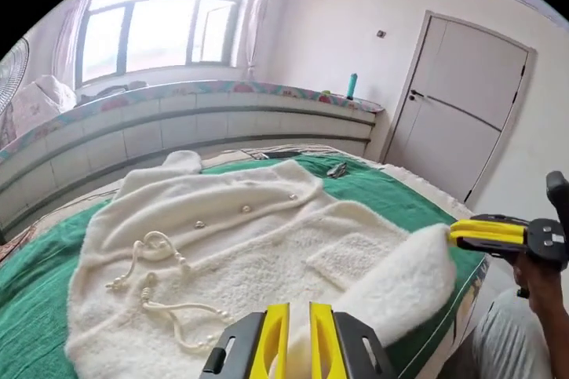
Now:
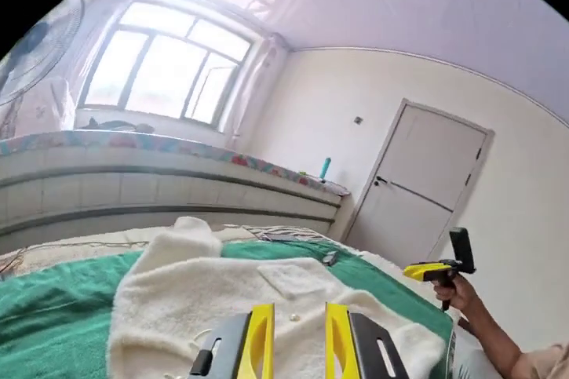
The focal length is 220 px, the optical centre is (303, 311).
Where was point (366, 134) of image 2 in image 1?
[393, 47]
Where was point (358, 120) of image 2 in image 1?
[381, 34]
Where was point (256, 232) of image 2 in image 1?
[254, 153]
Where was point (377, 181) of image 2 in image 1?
[413, 95]
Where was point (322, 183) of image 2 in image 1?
[349, 100]
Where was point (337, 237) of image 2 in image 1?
[372, 155]
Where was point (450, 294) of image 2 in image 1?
moved
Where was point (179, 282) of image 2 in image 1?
[139, 211]
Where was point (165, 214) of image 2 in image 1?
hidden
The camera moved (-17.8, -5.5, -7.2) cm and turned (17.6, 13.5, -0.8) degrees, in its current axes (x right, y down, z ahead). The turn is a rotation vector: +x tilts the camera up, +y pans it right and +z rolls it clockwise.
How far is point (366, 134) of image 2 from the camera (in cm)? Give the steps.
Match in image 1: (393, 47)
Lens distortion: too large to triangulate
Depth by eye ≈ 215.7 cm
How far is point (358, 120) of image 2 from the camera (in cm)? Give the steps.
Match in image 1: (381, 34)
Lens distortion: too large to triangulate
Depth by eye ≈ 214.4 cm
